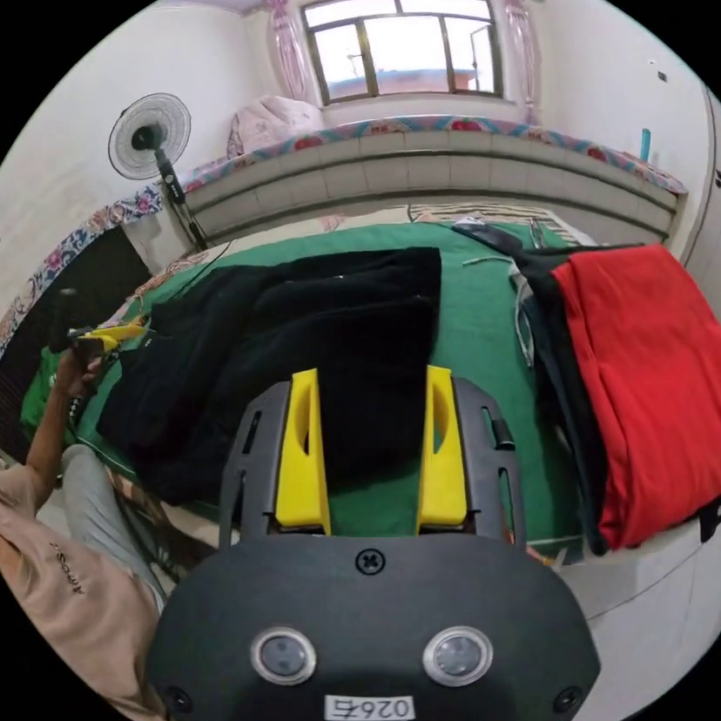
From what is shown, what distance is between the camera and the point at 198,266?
905mm

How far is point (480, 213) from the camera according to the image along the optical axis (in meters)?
0.718

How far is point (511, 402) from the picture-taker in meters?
0.301

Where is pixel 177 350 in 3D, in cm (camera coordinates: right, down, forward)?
(-43.6, -2.9, 49.3)

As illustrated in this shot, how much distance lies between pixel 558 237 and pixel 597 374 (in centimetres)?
66.7

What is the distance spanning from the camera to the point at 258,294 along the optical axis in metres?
0.545

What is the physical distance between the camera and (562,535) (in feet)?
0.578

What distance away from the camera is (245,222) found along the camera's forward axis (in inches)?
59.27

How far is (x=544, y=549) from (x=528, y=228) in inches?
32.20

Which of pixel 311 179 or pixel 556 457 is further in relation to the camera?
pixel 311 179

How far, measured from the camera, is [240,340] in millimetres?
470

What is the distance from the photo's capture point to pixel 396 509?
0.805 feet

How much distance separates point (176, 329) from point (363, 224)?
67.2cm

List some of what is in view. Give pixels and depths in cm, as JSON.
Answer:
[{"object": "green bed cover", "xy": [481, 334], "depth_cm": 38.7}]

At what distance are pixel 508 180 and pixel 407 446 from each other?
1613 mm

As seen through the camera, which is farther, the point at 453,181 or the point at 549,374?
the point at 453,181

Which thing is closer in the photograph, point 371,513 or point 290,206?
point 371,513

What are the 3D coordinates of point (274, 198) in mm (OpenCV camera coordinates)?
(-573, -1057, 1360)
